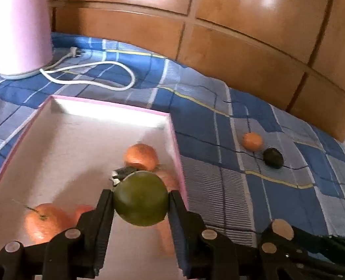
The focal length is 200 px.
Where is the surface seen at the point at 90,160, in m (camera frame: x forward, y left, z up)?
(0.228, 0.097, -0.025)

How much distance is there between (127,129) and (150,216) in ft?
0.657

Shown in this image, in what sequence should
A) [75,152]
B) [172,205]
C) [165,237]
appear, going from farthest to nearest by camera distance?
[75,152], [165,237], [172,205]

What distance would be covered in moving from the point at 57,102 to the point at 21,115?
0.228 feet

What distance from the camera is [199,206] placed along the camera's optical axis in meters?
0.229

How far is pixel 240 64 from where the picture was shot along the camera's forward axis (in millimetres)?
513

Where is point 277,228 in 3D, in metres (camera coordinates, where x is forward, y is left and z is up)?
(0.185, -0.119, -0.094)

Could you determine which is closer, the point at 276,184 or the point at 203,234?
the point at 203,234

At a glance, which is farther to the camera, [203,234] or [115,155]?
[115,155]

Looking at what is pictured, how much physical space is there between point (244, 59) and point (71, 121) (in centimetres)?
46.2

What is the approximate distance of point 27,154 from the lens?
19.1cm

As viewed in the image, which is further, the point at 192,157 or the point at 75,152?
the point at 192,157

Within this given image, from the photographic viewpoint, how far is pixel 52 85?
1.085 feet

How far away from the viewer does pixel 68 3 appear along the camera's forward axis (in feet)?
1.340

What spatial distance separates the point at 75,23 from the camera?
1.459 ft

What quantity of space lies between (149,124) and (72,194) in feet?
0.523

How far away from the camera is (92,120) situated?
28.2 cm

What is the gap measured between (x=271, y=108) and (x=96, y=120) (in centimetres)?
46.6

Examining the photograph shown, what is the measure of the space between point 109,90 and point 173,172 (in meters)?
0.222

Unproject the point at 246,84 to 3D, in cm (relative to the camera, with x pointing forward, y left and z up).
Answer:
(54.8, -22.0, 15.7)

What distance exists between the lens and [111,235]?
168 millimetres

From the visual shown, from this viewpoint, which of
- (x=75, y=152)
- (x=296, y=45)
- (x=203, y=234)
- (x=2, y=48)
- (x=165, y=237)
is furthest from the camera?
(x=296, y=45)

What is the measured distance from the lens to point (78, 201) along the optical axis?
0.599 ft
